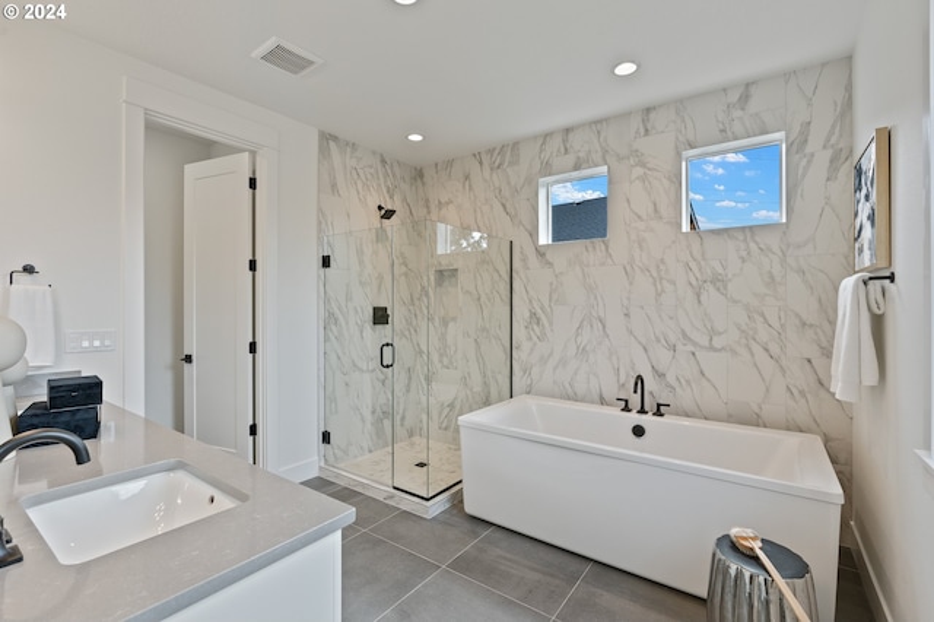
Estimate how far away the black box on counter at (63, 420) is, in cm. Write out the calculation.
Edges: (17, 417), (100, 423)
Physical size ≈ 31.9 cm
Size in pixels = √((100 - 17)² + (423 - 417)²) = 83 px
Focal length ≈ 420 px
Depth = focal length × physical size / size in pixels = 420 × 31.9 / 83 = 161.4 cm
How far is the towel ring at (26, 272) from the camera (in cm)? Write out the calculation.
Edges: (9, 281), (39, 270)
Physical size ≈ 16.0 cm
Size in pixels = √((39 - 9)² + (281 - 270)²) = 32 px
Depth = focal length × physical size / size in pixels = 420 × 16.0 / 32 = 210.0 cm
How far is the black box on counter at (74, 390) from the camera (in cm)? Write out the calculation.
Edges: (46, 394), (103, 389)
Physical size ≈ 23.4 cm
Size in pixels = √((103 - 46)² + (394 - 389)²) = 57 px
Depth = focal length × physical size / size in pixels = 420 × 23.4 / 57 = 172.4 cm
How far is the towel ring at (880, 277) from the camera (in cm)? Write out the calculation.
Edges: (866, 277), (895, 277)
Physical size ≈ 12.0 cm
Size in pixels = 895 - 866 = 29 px
Depth = focal length × physical size / size in pixels = 420 × 12.0 / 29 = 173.8 cm
